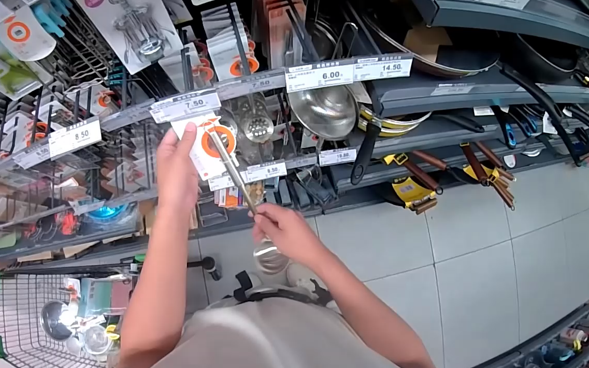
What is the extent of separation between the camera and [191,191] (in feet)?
1.546

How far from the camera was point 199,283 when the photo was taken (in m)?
1.496

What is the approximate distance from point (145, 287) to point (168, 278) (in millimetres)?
36

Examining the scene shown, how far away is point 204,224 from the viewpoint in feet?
4.687

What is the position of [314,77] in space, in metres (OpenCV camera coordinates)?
(0.032, -0.152, 0.441)

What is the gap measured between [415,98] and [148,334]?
0.616 meters

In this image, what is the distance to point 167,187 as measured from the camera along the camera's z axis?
0.443 m

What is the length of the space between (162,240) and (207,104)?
0.206m

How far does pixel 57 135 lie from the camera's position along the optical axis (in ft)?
1.273

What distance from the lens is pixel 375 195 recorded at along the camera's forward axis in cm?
146.1

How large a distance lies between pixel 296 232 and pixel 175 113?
25.7cm

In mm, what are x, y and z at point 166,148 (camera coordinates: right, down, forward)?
(-194, -57, 461)

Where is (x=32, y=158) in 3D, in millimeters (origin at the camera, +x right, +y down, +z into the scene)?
(-432, -56, 403)

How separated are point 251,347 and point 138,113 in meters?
0.358

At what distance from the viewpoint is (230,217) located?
4.708 feet

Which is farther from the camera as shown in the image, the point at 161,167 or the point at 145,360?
the point at 161,167

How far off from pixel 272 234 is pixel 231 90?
0.241 meters

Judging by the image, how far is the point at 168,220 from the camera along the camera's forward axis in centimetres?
43.5

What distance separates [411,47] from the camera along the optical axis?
0.557 meters

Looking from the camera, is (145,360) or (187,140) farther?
(187,140)
